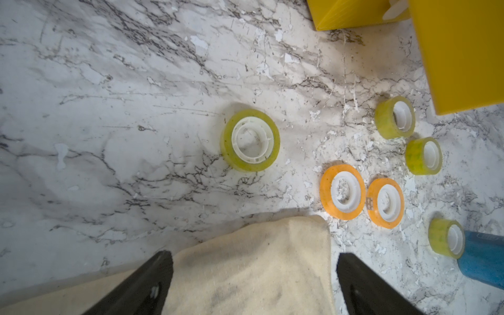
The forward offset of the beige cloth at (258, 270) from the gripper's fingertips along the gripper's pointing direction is 0.028 m.
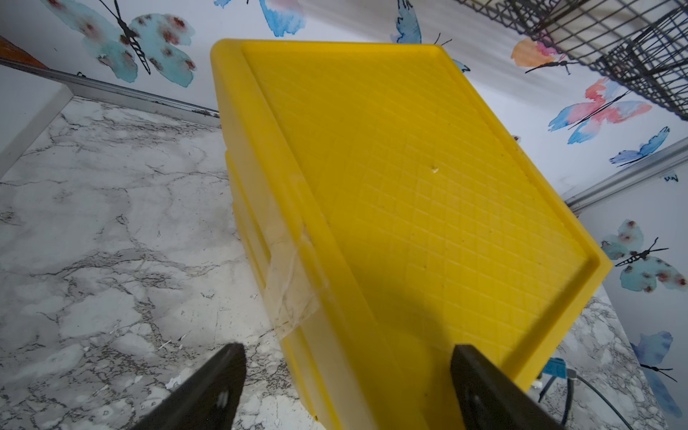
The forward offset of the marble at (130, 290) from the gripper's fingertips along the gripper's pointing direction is 0.129 m.
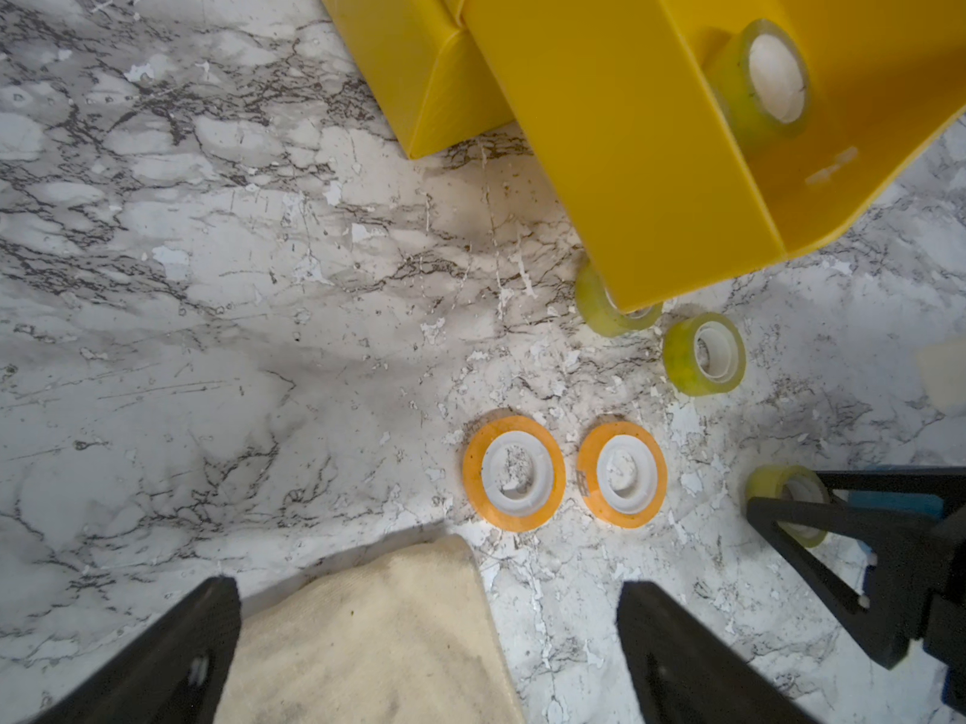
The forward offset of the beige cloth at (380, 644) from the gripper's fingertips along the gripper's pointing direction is 0.045 m.
